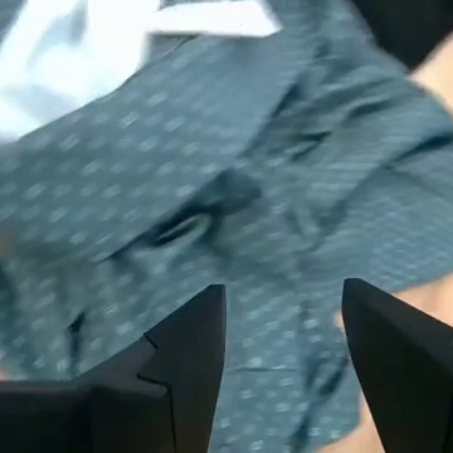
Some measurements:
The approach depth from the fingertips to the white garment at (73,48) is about 9.0 cm.
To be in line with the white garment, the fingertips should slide 8.2 cm to the left.
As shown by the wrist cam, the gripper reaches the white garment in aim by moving up.
